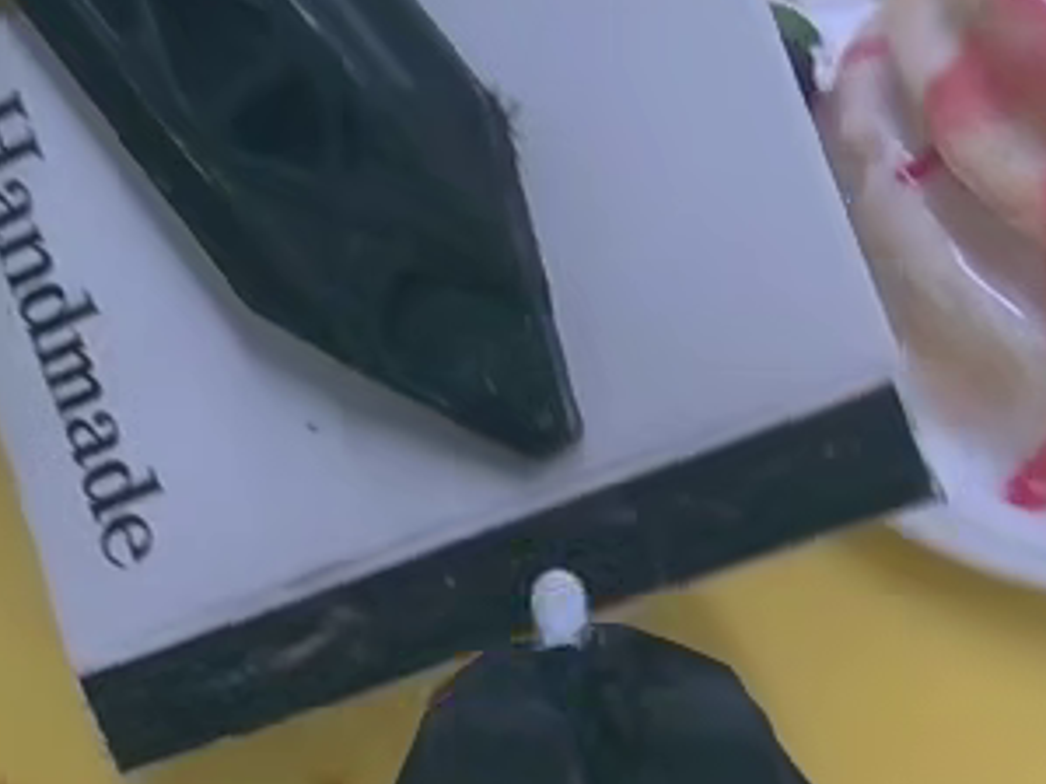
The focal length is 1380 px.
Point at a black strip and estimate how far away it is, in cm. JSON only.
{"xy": [841, 467], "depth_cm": 11.5}
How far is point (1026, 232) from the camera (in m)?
0.172
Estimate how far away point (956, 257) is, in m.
0.181
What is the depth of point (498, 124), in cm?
11.1
